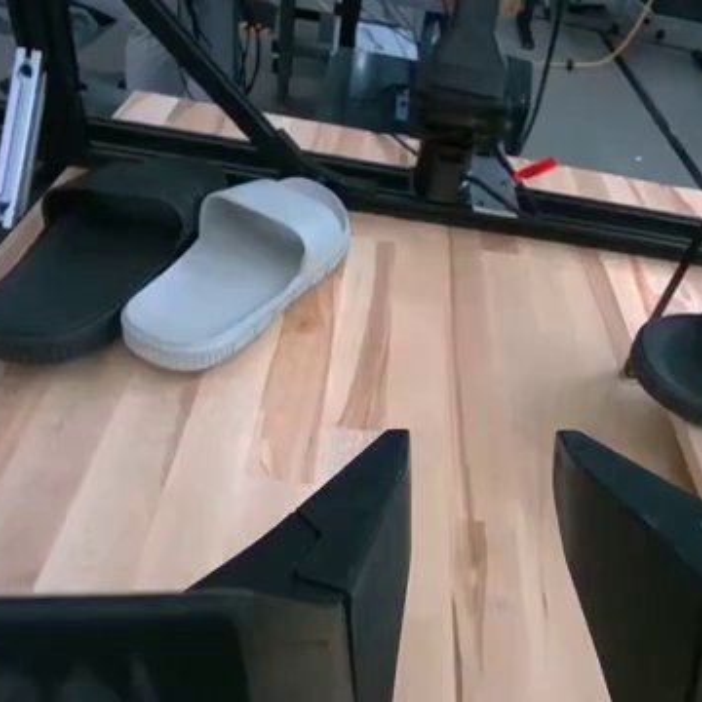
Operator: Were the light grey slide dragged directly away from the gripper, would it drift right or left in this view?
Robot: left
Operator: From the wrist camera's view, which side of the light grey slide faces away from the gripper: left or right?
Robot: left
